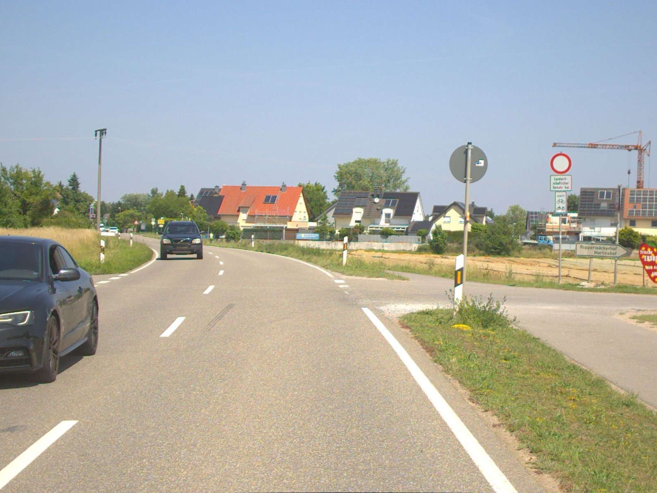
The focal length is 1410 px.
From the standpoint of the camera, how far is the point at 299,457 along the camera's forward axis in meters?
9.19

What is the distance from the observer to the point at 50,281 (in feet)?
48.5

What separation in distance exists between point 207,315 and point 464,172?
15.6 ft

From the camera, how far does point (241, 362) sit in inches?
599

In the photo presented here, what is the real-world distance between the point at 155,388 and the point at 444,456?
14.1ft

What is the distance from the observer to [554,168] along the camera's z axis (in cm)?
3797

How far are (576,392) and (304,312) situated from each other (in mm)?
10937

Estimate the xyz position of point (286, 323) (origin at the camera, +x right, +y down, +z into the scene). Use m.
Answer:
(-0.63, 1.15, 21.06)

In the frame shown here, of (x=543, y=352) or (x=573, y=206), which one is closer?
(x=543, y=352)

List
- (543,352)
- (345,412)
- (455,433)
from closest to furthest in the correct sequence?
(455,433), (345,412), (543,352)

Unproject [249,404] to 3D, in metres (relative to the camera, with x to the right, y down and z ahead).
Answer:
(-0.66, 1.32, 11.84)

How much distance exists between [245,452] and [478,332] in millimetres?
10775

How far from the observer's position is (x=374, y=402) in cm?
1207

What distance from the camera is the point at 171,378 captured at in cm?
1370

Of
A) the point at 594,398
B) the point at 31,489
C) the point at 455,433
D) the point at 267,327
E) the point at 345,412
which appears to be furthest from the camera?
the point at 267,327

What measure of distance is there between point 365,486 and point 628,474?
66.0 inches

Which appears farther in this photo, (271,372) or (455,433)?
(271,372)

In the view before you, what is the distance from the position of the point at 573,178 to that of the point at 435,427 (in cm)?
2800

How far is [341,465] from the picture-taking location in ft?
29.2

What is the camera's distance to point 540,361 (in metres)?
16.6

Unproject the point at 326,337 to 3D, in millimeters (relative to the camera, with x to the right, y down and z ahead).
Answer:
(-28, 1203, 18628)

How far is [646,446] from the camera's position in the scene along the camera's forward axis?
10.3m
